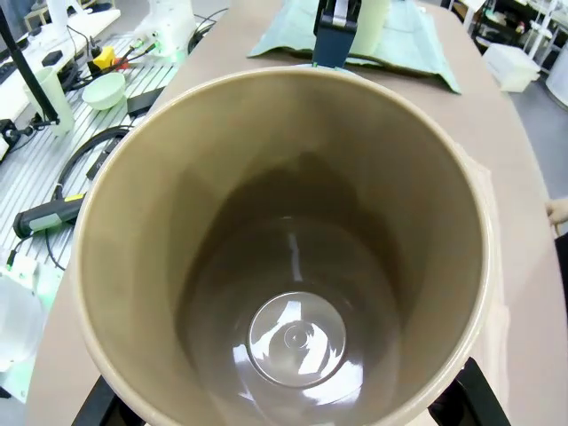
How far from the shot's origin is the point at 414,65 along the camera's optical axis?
18.48 inches

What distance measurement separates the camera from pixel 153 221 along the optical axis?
107 mm

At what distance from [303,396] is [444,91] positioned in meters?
0.514

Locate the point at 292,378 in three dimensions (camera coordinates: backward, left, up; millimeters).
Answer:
(-137, -2, -73)

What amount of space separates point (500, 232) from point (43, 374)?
1.774ft

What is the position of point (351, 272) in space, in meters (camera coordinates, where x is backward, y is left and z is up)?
(-0.149, -0.030, -0.025)

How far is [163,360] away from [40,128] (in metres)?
0.849

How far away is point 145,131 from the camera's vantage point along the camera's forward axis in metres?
0.092

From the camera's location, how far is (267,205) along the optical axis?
0.474 feet

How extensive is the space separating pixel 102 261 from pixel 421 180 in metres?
0.102

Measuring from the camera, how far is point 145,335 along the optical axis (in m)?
0.092

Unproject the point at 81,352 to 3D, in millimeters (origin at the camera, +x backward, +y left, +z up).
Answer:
(-256, 207, -132)

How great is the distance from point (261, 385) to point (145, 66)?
2.847 ft

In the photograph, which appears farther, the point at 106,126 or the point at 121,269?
the point at 106,126

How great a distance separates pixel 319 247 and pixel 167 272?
72mm

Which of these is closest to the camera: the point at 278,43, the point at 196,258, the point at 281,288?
the point at 196,258

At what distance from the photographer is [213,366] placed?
12.6 centimetres

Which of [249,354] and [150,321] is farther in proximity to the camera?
[249,354]

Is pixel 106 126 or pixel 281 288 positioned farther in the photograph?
pixel 106 126

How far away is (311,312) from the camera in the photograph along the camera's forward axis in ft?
0.497

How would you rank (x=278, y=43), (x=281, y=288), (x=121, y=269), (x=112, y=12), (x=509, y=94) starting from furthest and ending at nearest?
(x=509, y=94), (x=112, y=12), (x=278, y=43), (x=281, y=288), (x=121, y=269)

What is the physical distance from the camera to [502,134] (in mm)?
419

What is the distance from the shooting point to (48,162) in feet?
1.893
